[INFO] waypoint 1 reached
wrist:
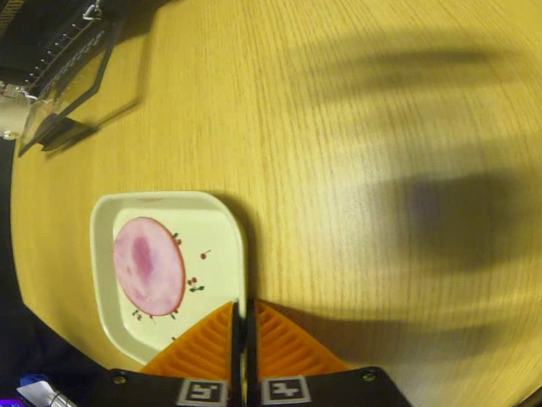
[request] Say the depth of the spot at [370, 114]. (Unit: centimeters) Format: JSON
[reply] {"answer_cm": 12.5}
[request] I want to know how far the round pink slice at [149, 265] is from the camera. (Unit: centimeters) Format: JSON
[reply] {"answer_cm": 17.9}
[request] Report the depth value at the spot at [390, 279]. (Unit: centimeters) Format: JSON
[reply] {"answer_cm": 11.9}
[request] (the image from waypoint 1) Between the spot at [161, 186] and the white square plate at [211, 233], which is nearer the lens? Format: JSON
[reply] {"answer": "white square plate at [211, 233]"}
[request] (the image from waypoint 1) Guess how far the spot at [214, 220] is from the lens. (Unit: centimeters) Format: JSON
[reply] {"answer_cm": 15.9}
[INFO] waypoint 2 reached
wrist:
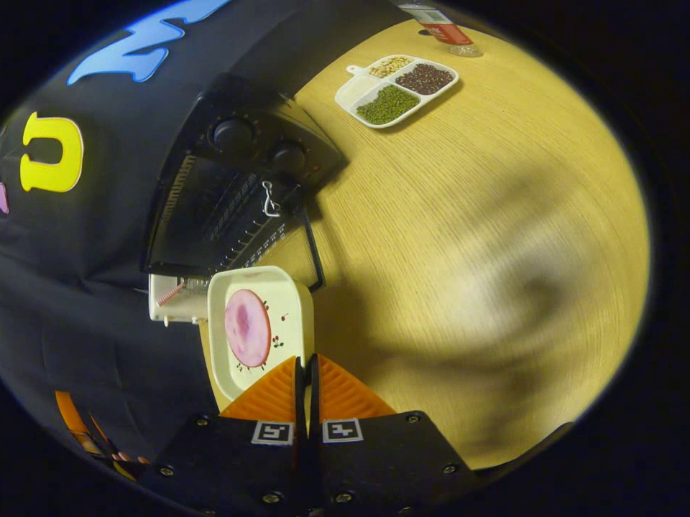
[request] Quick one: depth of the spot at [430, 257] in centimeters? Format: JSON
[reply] {"answer_cm": 19.3}
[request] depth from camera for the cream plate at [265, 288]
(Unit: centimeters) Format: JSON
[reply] {"answer_cm": 17.0}
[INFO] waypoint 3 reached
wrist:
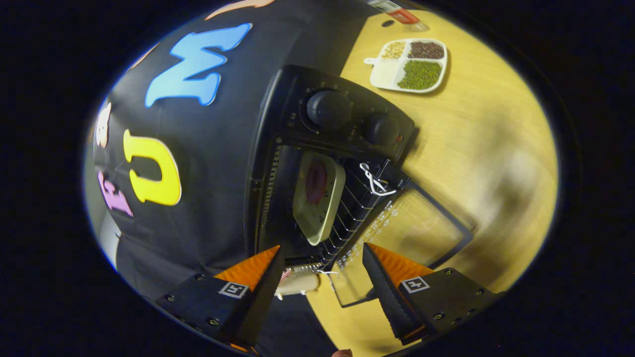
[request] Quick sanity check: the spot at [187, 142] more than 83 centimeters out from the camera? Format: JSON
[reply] {"answer": false}
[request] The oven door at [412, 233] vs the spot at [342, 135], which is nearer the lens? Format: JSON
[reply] {"answer": "spot at [342, 135]"}
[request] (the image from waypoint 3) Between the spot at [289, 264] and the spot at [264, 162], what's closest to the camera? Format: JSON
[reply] {"answer": "spot at [264, 162]"}
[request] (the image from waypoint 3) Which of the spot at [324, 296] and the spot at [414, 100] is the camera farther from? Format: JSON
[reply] {"answer": "spot at [324, 296]"}
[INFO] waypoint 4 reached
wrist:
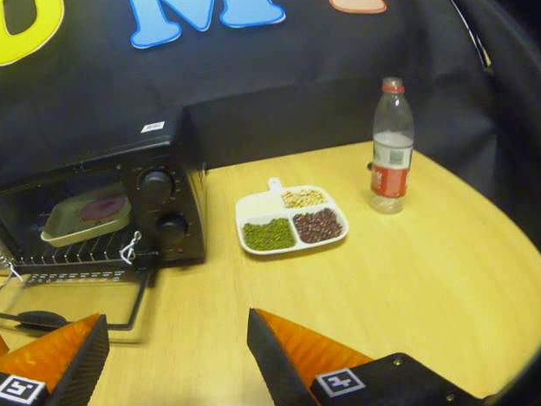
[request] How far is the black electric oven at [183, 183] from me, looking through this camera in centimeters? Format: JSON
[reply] {"answer_cm": 29.8}
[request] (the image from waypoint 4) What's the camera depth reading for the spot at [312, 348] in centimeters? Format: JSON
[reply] {"answer_cm": 10.9}
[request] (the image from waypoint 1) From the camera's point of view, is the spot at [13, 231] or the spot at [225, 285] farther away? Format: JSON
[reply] {"answer": "spot at [13, 231]"}
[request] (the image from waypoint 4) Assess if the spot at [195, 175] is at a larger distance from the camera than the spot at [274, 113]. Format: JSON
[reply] {"answer": false}
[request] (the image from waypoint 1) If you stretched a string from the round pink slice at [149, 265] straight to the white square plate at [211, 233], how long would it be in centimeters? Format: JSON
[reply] {"answer_cm": 6.3}
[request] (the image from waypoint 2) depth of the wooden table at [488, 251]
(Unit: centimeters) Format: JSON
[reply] {"answer_cm": 15.9}
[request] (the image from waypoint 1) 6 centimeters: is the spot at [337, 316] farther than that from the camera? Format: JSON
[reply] {"answer": true}
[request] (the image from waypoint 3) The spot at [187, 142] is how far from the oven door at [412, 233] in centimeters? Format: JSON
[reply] {"answer_cm": 58.1}
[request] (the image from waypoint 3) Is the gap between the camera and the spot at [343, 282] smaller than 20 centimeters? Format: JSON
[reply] {"answer": false}
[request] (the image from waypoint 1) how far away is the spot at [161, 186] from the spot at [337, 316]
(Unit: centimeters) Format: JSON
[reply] {"answer_cm": 15.1}
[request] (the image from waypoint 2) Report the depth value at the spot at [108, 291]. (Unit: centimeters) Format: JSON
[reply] {"answer_cm": 52.7}
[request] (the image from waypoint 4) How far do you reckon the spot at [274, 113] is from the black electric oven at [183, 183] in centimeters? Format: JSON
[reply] {"answer_cm": 34.6}
